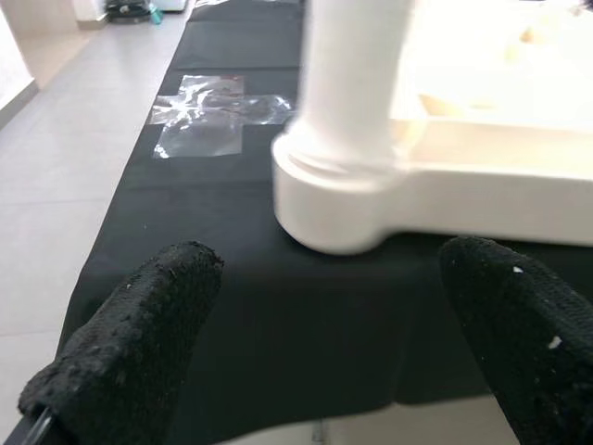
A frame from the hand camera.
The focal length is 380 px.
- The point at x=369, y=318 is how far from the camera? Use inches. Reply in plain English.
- Looking through the camera, the point at x=369, y=318 is about 7.6 in away.
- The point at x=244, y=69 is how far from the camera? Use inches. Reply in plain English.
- Looking through the camera, the point at x=244, y=69 is about 14.9 in away.
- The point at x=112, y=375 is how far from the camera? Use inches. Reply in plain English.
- Looking through the camera, the point at x=112, y=375 is about 2.2 in away.
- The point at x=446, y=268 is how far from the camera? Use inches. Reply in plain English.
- Looking through the camera, the point at x=446, y=268 is about 3.8 in away.
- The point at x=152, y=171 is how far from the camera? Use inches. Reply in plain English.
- Looking through the camera, the point at x=152, y=171 is about 9.1 in away.
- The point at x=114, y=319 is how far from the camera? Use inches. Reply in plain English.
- Looking through the camera, the point at x=114, y=319 is about 2.5 in away.
